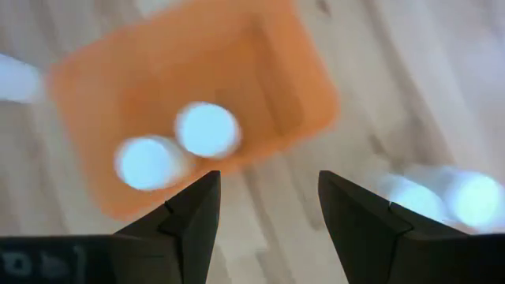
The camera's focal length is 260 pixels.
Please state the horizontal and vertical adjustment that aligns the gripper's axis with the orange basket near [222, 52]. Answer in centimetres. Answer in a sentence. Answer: It's 3.9 cm left and 4.9 cm up.
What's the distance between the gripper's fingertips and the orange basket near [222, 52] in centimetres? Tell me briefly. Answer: About 18.0 cm.
